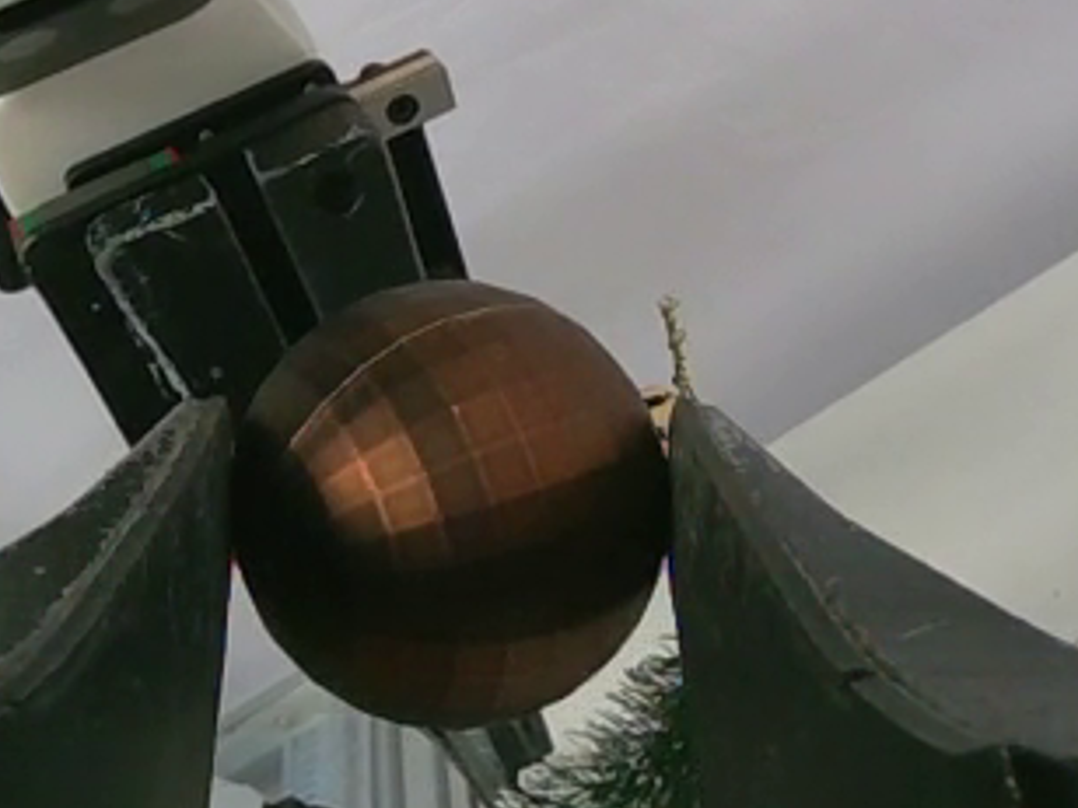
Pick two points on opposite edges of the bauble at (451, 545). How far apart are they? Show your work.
Physical span ≈ 4.6 cm
Opposite edges: (451, 285), (451, 725)
Apparent span = 725 − 285 = 440 px
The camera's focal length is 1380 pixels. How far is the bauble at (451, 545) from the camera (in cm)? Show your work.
Distance = focal length × physical span ÷ apparent span = 1380 × 4.6 ÷ 440 = 14.4 cm
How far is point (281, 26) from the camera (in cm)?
23.7
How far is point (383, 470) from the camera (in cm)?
13.3
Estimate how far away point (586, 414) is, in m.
0.140
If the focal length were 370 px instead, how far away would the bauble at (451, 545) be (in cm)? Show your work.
Distance = focal length × physical span ÷ apparent span = 370 × 4.6 ÷ 440 = 3.9 cm
